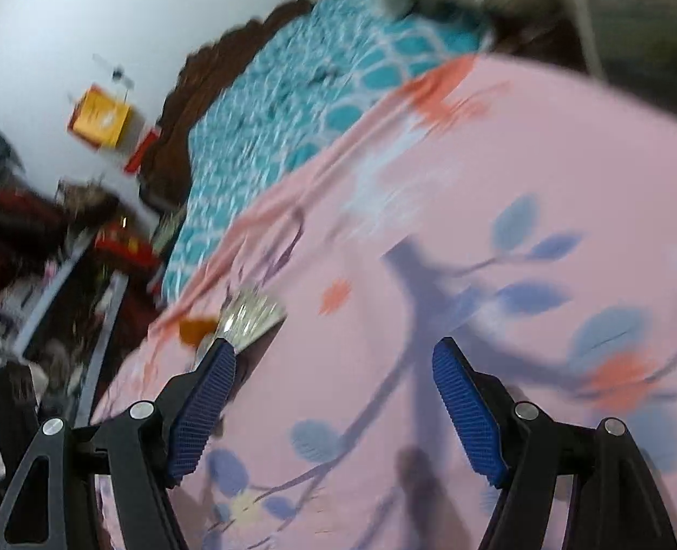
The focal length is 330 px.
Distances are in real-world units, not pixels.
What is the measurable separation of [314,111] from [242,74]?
1365 mm

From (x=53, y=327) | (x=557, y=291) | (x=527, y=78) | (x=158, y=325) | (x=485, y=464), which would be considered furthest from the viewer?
(x=53, y=327)

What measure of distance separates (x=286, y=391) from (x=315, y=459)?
0.214 feet

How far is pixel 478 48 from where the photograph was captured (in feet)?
1.34

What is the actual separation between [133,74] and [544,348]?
243.3cm

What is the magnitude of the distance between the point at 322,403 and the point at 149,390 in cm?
39.7

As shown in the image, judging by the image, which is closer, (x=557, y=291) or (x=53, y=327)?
(x=557, y=291)

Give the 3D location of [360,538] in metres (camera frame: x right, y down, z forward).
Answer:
(0.011, 0.130, 0.126)

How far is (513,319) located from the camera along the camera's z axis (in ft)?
0.47

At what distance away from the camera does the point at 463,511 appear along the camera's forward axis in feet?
0.35

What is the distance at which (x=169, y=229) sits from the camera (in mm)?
1882

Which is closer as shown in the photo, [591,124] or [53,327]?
[591,124]

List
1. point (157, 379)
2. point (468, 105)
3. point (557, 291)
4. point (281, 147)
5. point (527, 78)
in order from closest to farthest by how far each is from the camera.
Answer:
1. point (557, 291)
2. point (527, 78)
3. point (468, 105)
4. point (157, 379)
5. point (281, 147)

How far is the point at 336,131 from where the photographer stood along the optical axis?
0.49m

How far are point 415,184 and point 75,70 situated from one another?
249.4 centimetres

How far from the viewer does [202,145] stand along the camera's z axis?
5.608 ft

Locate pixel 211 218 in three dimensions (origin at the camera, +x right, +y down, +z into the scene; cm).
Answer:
(-31.6, -14.0, 78.6)

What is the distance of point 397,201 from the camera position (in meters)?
0.27

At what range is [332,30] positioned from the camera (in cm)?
129.0

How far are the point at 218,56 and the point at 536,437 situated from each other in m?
2.32

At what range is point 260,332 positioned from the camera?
0.937ft

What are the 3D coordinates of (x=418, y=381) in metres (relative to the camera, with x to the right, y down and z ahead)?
(0.041, 0.055, 0.164)

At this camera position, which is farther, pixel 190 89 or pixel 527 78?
pixel 190 89
